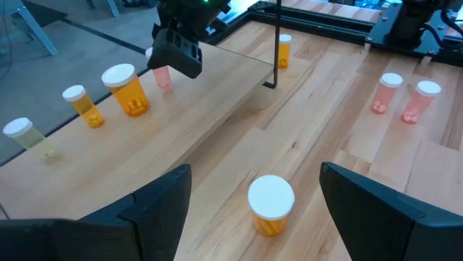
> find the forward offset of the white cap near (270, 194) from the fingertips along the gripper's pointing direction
roughly 9.9cm
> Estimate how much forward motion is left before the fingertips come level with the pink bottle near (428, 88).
roughly 21.9cm
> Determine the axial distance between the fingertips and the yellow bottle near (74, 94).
roughly 20.6cm
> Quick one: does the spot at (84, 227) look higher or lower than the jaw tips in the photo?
lower
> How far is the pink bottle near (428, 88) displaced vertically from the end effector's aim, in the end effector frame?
0.5cm up
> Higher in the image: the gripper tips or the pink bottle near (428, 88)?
the pink bottle near (428, 88)
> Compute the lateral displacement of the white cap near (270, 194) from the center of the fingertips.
2.6cm to the right
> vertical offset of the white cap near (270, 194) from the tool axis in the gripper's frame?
8.0cm down
